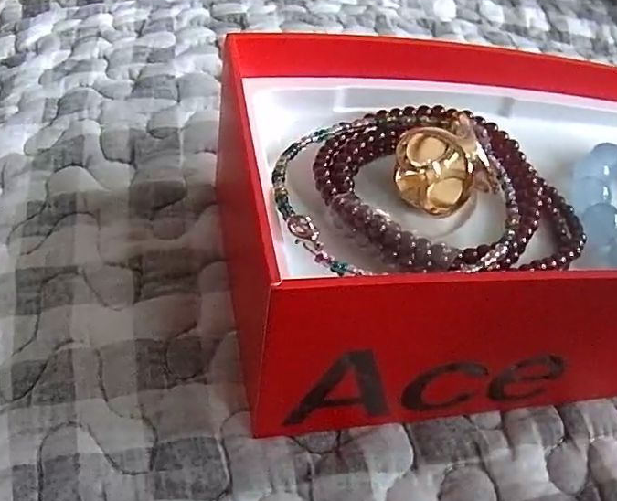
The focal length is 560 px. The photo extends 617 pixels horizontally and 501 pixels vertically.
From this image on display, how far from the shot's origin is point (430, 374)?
0.507ft

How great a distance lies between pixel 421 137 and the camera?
0.582 ft

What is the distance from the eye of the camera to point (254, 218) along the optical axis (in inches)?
5.43

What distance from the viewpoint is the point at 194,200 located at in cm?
21.8

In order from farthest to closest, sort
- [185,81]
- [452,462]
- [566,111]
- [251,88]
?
[185,81] → [566,111] → [251,88] → [452,462]

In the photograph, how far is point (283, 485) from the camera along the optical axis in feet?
0.506

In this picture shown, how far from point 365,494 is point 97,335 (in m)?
0.083

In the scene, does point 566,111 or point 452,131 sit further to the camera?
point 566,111

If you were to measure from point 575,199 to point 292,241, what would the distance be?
0.087 meters

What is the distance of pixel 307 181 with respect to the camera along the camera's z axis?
169mm

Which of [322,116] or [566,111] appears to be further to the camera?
[566,111]

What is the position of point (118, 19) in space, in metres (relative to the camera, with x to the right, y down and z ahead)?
(-0.091, -0.114, 0.304)

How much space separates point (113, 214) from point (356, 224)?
0.089 metres

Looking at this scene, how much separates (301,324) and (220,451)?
48 mm

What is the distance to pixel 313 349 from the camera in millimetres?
139

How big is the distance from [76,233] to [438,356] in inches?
4.66

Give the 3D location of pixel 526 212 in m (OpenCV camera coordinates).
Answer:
(0.057, -0.011, 0.173)

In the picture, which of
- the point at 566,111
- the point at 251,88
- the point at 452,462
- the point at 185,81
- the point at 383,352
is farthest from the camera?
the point at 185,81

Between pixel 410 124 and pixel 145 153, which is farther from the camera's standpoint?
pixel 145 153

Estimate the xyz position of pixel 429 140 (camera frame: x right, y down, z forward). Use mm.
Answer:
(31, -30, 177)

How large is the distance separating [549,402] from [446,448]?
37 mm

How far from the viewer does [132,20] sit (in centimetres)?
30.3

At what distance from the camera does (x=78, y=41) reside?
288 millimetres
